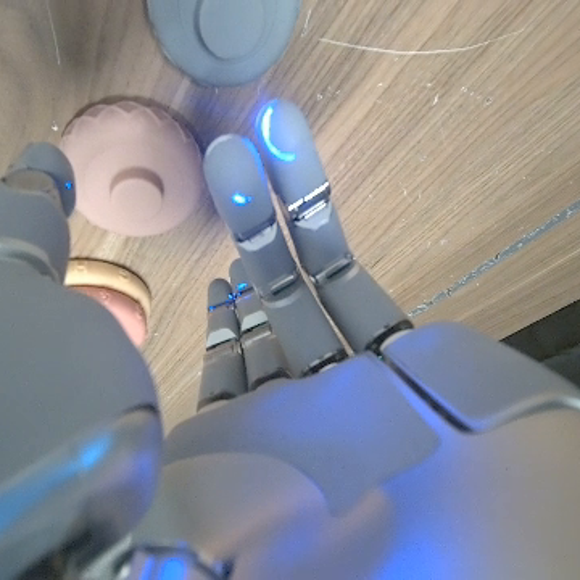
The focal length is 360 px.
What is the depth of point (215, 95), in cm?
18.0
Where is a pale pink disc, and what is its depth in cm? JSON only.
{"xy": [136, 165], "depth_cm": 18.2}
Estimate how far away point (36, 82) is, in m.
0.16
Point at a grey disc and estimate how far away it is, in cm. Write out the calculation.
Pixel: (219, 29)
Edge pixels: (160, 43), (289, 43)
Size in pixels = 289 - 160 = 129 px
Physical size ~ 5.3 cm
Distance = focal length * physical size / size in pixels = 360 * 5.3 / 129 = 14.8 cm
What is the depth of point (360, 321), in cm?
9.9
